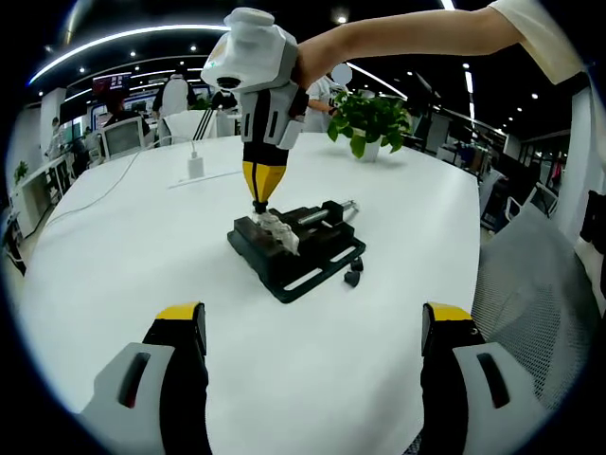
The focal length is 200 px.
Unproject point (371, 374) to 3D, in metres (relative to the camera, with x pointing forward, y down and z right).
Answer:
(0.125, 0.129, 0.052)

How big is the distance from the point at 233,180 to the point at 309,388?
435mm

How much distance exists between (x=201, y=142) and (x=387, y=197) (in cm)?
88.8

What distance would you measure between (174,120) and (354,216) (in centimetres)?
103.7

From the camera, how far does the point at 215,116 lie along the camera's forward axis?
962 millimetres

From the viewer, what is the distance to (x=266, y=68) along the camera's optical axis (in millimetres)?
126

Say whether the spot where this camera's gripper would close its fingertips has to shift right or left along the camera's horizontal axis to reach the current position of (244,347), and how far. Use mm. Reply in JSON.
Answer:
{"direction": "left", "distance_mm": 58}

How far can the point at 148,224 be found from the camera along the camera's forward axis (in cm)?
25.5

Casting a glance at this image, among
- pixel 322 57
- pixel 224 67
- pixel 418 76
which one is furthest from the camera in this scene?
pixel 418 76

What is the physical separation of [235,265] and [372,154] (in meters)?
0.695

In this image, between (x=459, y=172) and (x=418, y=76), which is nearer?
(x=459, y=172)

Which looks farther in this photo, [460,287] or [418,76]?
[418,76]

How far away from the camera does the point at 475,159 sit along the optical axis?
3411 mm

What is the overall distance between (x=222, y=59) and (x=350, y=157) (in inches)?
29.42

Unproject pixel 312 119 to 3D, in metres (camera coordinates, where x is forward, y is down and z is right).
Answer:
(1.541, -0.847, 0.030)

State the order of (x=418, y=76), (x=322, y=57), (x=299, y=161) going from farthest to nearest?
(x=418, y=76) > (x=299, y=161) > (x=322, y=57)

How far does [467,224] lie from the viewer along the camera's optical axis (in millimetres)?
407

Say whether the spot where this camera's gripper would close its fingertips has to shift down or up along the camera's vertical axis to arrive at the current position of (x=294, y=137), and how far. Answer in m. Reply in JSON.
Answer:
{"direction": "up", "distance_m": 0.136}

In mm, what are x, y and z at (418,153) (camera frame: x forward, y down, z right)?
(1534, -605, 981)

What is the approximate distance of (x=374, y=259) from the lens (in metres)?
0.260

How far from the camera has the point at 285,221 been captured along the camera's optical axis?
0.773 ft

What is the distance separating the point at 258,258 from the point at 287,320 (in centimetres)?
6.8

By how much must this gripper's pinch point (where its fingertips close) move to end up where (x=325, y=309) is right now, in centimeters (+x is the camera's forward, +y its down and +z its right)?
(6.9, 2.9, 1.2)

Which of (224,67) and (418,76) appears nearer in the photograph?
(224,67)

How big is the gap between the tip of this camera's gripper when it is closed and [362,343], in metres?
0.079

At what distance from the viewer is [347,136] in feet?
2.323

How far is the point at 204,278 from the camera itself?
0.639 ft
